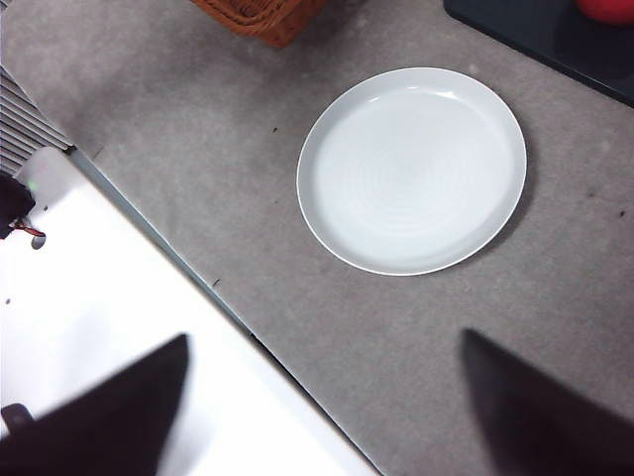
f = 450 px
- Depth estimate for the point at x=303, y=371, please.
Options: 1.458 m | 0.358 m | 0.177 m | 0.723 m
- 0.358 m
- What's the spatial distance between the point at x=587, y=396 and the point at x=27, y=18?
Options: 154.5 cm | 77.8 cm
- 77.8 cm
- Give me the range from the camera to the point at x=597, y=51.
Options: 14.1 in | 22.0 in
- 14.1 in
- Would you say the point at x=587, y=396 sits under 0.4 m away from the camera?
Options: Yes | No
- Yes
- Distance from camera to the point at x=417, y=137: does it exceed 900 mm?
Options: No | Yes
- No
